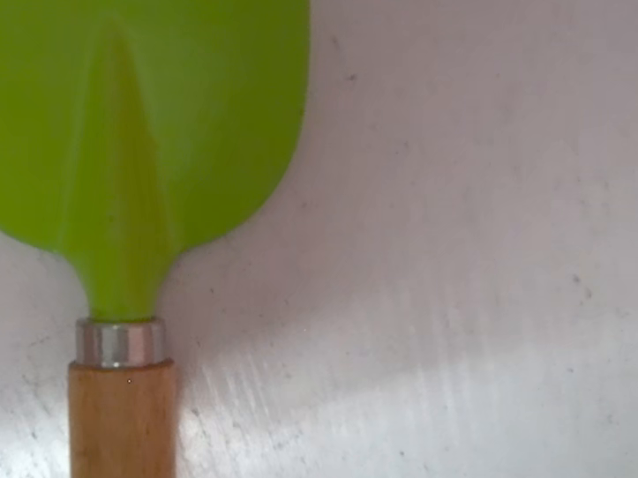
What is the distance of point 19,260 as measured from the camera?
0.114 m

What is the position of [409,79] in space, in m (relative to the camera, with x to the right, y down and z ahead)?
(0.015, -0.028, 0.126)

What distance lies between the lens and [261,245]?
12.5 centimetres

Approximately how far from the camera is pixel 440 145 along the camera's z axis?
0.426ft

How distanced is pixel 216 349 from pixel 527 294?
2.66 inches

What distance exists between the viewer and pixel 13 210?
106 millimetres

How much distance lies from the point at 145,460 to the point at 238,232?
47 mm

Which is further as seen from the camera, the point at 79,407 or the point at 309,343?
the point at 309,343

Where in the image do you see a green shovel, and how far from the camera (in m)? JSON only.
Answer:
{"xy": [104, 29], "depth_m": 0.104}

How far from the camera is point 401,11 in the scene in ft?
0.405

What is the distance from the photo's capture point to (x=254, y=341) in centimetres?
12.9

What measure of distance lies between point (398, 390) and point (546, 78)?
65mm

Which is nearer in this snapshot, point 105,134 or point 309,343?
point 105,134

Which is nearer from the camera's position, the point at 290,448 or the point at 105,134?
the point at 105,134

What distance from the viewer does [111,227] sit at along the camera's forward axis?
108 mm

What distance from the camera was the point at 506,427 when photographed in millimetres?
145

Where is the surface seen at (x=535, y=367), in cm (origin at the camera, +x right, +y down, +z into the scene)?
(4.6, 2.8, 14.4)

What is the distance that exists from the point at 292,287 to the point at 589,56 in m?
0.069
